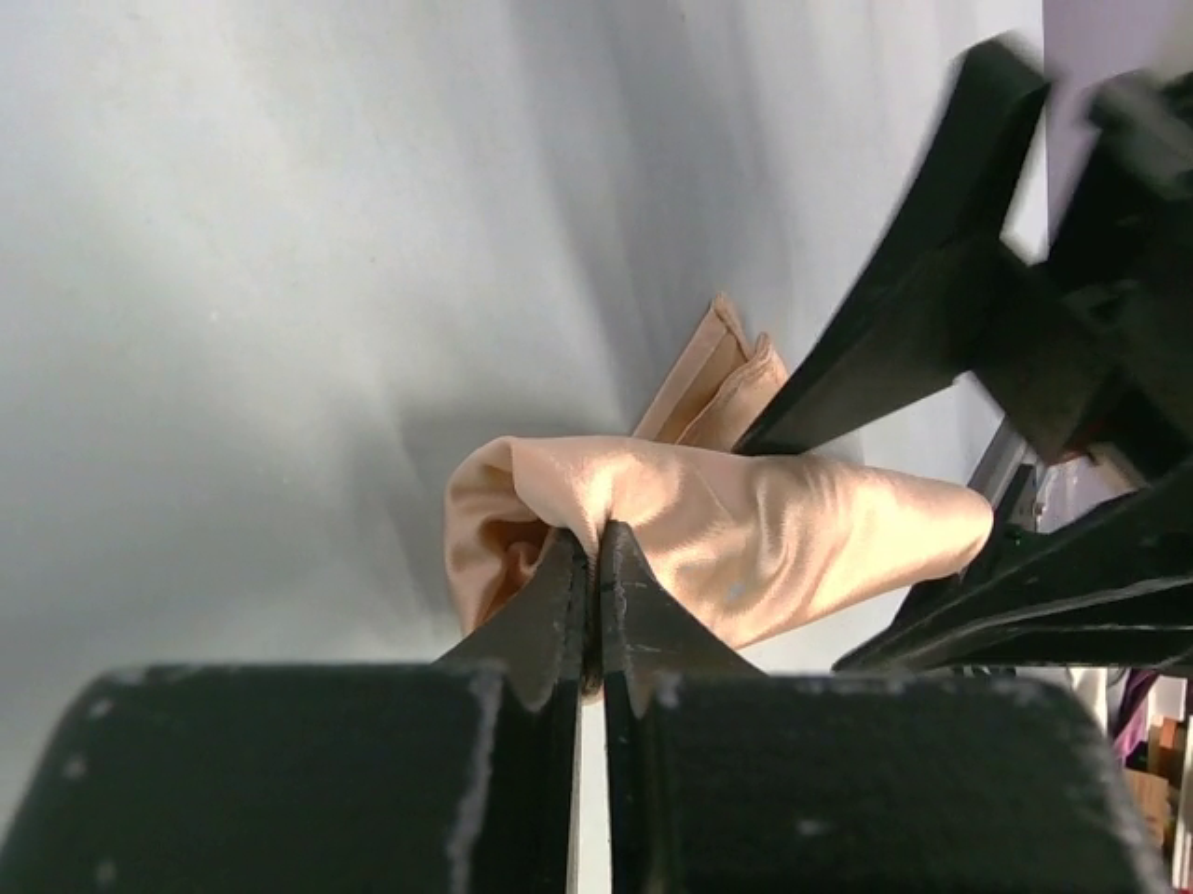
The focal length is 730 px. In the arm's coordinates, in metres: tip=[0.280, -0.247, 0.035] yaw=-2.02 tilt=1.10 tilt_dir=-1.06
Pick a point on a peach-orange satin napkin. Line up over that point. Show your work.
Peach-orange satin napkin: pixel (765, 544)
Spot straight below the gripper: (536, 530)
Gap right in the picture ≈ 0.043 m
Gap up in the picture ≈ -0.006 m
Picture right, in the arm's axes = (cos(yaw), sin(yaw)) = (cos(-2.02), sin(-2.02)) = (-0.434, -0.901)
Picture up, in the arm's axes = (-sin(yaw), cos(yaw)) = (0.901, -0.434)
Move = gap right × picture right + gap up × picture up = 0.043 × (-0.434, -0.901) + (-0.006) × (0.901, -0.434) = (-0.024, -0.036) m
New position = tip + move = (0.280, -0.247) + (-0.024, -0.036) = (0.256, -0.283) m
Length of the move = √((-0.024)² + (-0.036)²) = 0.043 m
Lined up already (within 0.02 m)? 0.043 ≥ 0.02, so no
